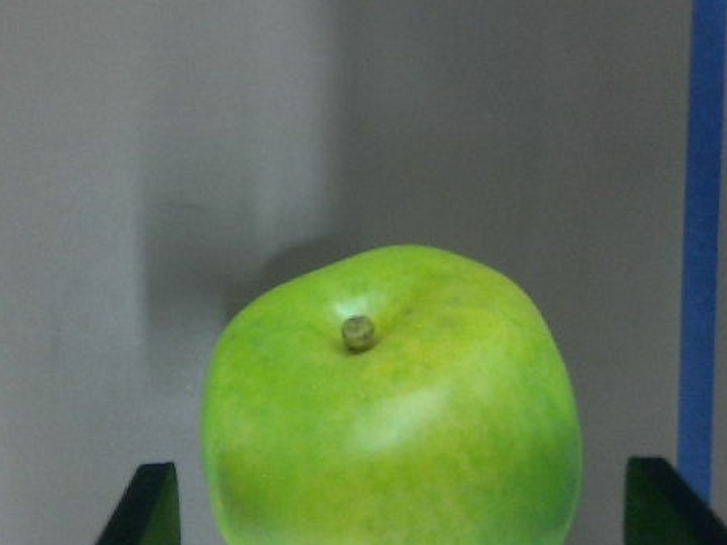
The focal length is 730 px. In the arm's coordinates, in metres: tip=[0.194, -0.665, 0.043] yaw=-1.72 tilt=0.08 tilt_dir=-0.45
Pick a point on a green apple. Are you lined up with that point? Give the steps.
Green apple: pixel (393, 441)
Where the gripper would land: (397, 477)
Error right in the image ≈ -0.002 m
Error up in the image ≈ 0.016 m
Image right, in the arm's axes = (cos(yaw), sin(yaw)) = (cos(-1.72), sin(-1.72)) = (-0.149, -0.989)
Image up, in the arm's axes = (-sin(yaw), cos(yaw)) = (0.989, -0.149)
Move = error right × image right + error up × image up = -0.002 × (-0.149, -0.989) + 0.016 × (0.989, -0.149) = (0.016, 0.000) m
Target = tip + move = (0.194, -0.665) + (0.016, 0.000) = (0.210, -0.665) m
Length of the move = √(0.016² + 0.000²) = 0.016 m
Lined up (within 0.02 m)? 0.016 < 0.02, so yes
